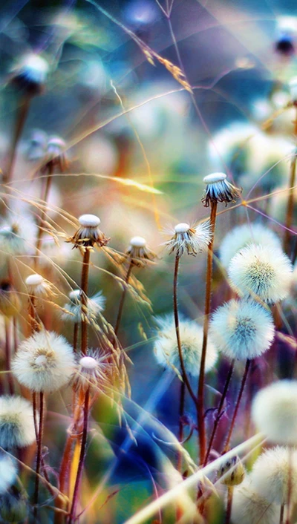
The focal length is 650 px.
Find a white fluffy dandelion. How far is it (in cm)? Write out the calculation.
Location: (261, 273)
Edges: (230, 262), (290, 283)
Size in pixels = √((290 − 230)² + (283 − 262)²) = 64 px
Actual size ≈ 3.3 cm
Depth = focal length × actual size / size in pixels = 650 × 3.3 / 64 = 33.5 cm
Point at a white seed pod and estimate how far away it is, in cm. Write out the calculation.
Location: (242, 329)
Edges: (209, 325), (274, 333)
Size in pixels = √((274 − 209)² + (333 − 325)²) = 65 px
Actual size ≈ 3.4 cm
Depth = focal length × actual size / size in pixels = 650 × 3.4 / 65 = 34.0 cm
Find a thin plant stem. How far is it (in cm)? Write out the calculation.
Location: (204, 341)
Edges: (200, 461), (213, 202)
Size in pixels = √((213 − 200)² + (461 − 202)²) = 259 px
Actual size ≈ 14.2 cm
Depth = focal length × actual size / size in pixels = 650 × 14.2 / 259 = 35.6 cm
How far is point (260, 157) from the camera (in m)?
0.428
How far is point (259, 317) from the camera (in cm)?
33.1
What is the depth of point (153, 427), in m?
0.373
